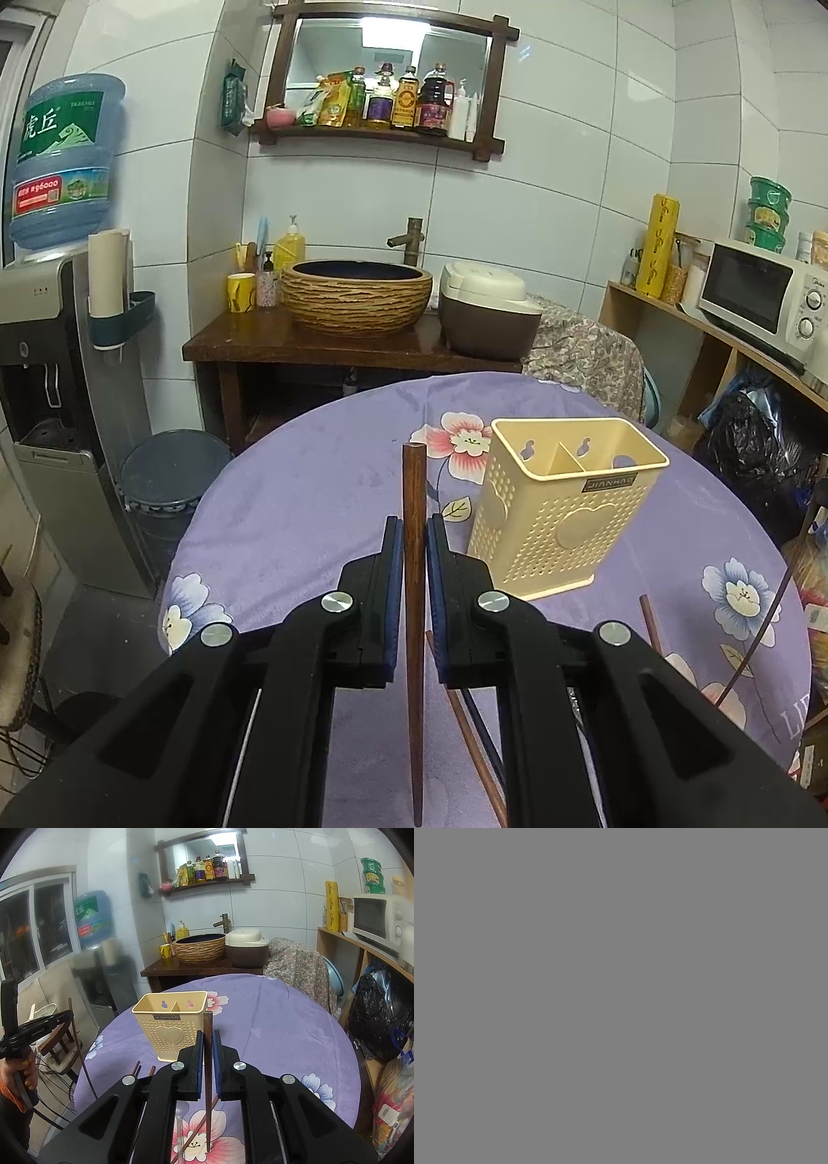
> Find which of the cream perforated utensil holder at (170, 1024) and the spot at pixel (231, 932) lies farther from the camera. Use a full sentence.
Between the cream perforated utensil holder at (170, 1024) and the spot at pixel (231, 932), the object deeper in the scene is the spot at pixel (231, 932).
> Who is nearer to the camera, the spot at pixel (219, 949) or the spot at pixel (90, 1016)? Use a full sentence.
Of the spot at pixel (90, 1016) and the spot at pixel (219, 949), the one nearer the lens is the spot at pixel (219, 949).
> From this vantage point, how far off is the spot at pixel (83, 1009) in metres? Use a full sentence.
Along the camera's viewing axis, the spot at pixel (83, 1009) is 1.00m out.
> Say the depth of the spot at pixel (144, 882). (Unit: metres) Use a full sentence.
Measured from the camera, the spot at pixel (144, 882) is 0.86m away.
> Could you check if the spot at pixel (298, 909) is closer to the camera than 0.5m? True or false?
false
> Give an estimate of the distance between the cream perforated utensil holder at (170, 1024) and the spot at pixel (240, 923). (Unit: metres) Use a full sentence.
Measured in 3D, the distance from the cream perforated utensil holder at (170, 1024) to the spot at pixel (240, 923) is 1.09m.
